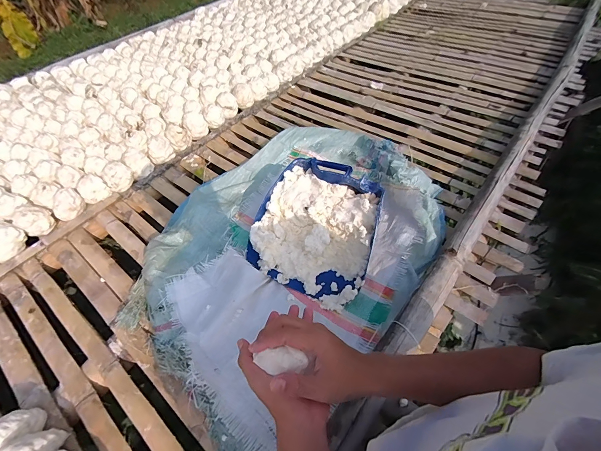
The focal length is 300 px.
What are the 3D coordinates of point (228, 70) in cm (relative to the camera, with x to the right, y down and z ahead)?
(-31.3, -67.1, 131.9)

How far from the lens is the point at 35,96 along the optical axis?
4.009ft

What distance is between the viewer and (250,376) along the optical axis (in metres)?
0.373

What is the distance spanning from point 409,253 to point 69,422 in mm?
794

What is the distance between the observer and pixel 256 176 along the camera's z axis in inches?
38.21

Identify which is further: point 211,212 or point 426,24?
point 426,24

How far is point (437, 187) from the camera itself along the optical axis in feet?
2.779

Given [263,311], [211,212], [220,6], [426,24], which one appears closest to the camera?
[263,311]

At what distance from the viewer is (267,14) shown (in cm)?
164.8

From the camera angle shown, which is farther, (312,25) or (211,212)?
(312,25)

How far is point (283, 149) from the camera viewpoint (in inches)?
40.90

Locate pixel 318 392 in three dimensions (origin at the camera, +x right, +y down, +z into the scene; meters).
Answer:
(0.020, 0.187, 0.339)

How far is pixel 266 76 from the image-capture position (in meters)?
1.275

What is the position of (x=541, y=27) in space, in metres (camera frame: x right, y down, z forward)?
(1.133, -0.929, 1.426)

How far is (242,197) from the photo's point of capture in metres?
0.937

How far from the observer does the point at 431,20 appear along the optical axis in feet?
5.350

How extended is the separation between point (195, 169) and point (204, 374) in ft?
2.321

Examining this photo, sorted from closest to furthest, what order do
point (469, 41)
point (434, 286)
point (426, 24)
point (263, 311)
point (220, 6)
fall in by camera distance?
1. point (434, 286)
2. point (263, 311)
3. point (469, 41)
4. point (426, 24)
5. point (220, 6)

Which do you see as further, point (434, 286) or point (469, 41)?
point (469, 41)

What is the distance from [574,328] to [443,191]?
76.2 cm

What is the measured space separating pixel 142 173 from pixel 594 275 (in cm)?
164.8

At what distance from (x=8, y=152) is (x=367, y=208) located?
1.193 meters

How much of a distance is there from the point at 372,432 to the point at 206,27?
1.851 m
